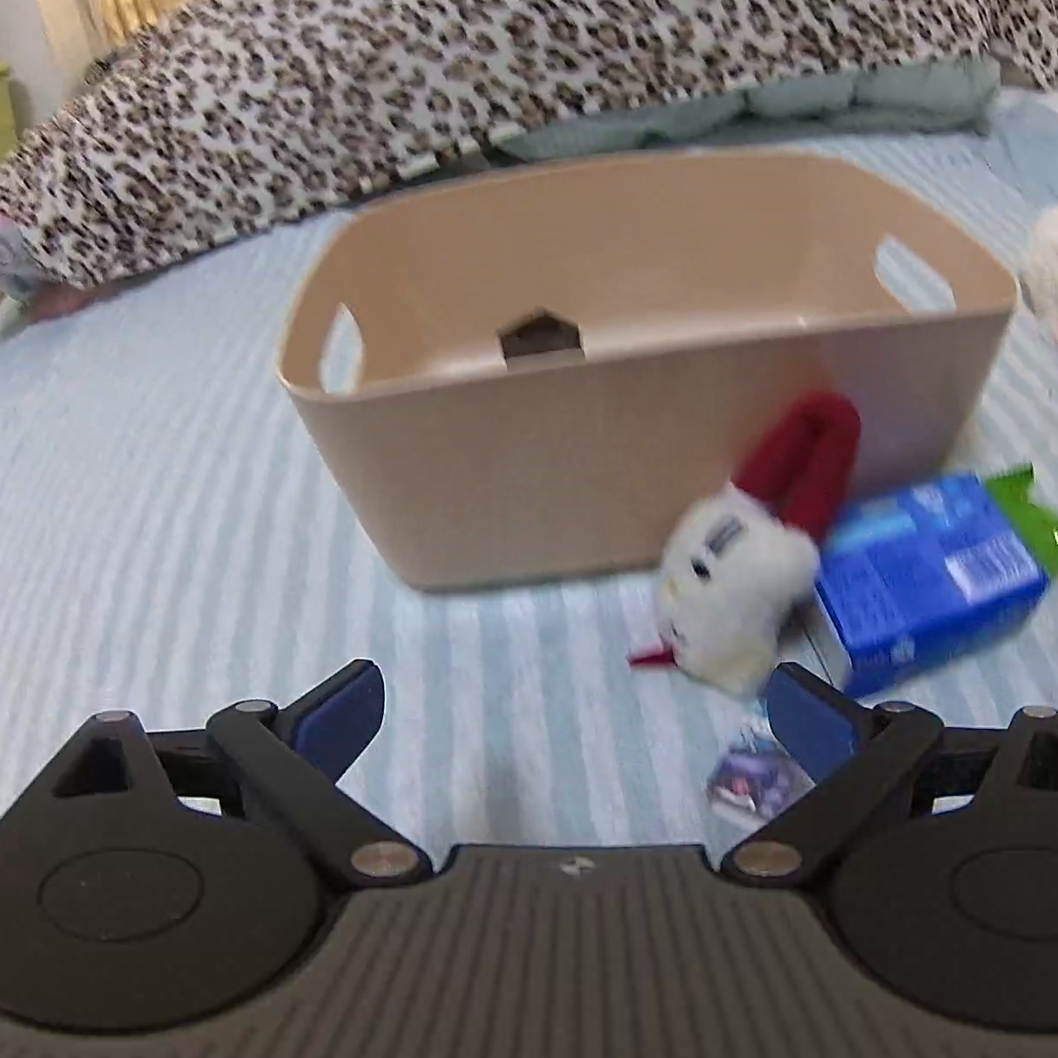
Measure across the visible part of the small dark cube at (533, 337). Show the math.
Physical size ≈ 4.2 cm
Endpoints: (500, 344), (577, 328)
Size in pixels = √((577 - 500)² + (344 - 328)²) = 79 px
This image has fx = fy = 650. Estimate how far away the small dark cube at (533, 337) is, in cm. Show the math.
Depth = focal length · physical size / size in pixels = 650 · 4.2 / 79 = 34.6 cm
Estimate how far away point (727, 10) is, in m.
0.515
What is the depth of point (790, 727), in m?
0.126
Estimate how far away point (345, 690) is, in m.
0.120
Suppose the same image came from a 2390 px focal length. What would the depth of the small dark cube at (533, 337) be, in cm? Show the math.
Depth = focal length · physical size / size in pixels = 2390 · 4.2 / 79 = 127.1 cm
